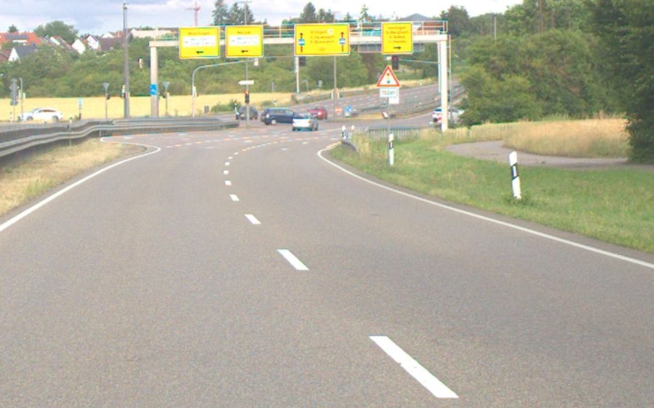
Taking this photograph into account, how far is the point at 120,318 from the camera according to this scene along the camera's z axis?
19.2 m

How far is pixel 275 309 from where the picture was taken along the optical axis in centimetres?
2024

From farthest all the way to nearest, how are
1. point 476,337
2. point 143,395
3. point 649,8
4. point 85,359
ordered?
1. point 649,8
2. point 476,337
3. point 85,359
4. point 143,395

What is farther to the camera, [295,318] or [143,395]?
[295,318]

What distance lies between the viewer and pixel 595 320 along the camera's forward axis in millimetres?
19454

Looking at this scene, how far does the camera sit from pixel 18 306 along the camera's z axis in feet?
67.6

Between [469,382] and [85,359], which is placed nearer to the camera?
[469,382]

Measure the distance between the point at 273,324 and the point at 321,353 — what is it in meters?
2.37

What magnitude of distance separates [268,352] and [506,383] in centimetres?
229

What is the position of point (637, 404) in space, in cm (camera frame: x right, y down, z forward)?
(164, 106, 1395)

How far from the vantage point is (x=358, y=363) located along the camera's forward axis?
16.0m

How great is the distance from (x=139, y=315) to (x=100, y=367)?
406cm

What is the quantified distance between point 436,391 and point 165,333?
4000 millimetres

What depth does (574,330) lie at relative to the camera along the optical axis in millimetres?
18762

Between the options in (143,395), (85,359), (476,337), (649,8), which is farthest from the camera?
(649,8)

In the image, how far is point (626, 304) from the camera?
69.7 ft

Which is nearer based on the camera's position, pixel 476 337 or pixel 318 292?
pixel 476 337

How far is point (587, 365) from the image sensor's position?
632 inches

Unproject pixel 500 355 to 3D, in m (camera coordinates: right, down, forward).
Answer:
(1.10, 0.95, 16.61)

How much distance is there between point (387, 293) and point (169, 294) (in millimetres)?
1967

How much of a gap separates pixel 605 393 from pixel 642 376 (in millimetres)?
1136

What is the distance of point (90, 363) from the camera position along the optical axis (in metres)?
15.8

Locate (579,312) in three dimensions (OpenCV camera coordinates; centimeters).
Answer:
(196, 84, 2035)
